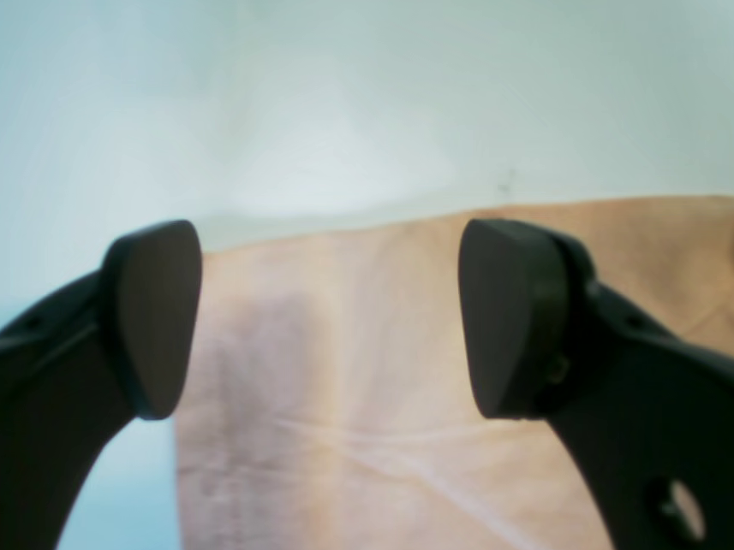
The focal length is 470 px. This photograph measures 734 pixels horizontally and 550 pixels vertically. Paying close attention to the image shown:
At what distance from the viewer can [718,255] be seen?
19.0 centimetres

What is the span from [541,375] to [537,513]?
0.371 feet

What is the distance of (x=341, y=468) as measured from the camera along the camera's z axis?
0.552ft

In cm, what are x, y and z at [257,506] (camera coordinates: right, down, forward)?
(-4.0, 8.3, 16.4)

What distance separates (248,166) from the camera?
19.7cm

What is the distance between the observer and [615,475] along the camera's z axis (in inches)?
2.99

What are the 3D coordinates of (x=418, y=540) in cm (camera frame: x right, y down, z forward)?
(1.8, 9.3, 16.3)

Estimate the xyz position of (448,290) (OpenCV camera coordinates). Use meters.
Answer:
(0.032, 0.006, 0.186)

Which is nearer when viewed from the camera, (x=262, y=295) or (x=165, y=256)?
(x=165, y=256)

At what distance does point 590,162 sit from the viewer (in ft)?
0.652

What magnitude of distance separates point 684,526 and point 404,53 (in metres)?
0.200

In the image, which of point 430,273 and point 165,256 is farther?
point 430,273

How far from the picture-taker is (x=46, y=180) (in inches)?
7.66

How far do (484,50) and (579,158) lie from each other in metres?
0.065

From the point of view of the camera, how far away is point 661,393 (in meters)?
0.067

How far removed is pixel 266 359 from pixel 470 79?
14.8cm

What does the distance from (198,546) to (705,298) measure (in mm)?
211

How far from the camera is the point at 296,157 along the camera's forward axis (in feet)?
0.651

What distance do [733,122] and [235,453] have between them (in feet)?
0.799

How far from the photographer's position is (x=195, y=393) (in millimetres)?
174

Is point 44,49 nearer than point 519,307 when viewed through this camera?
No
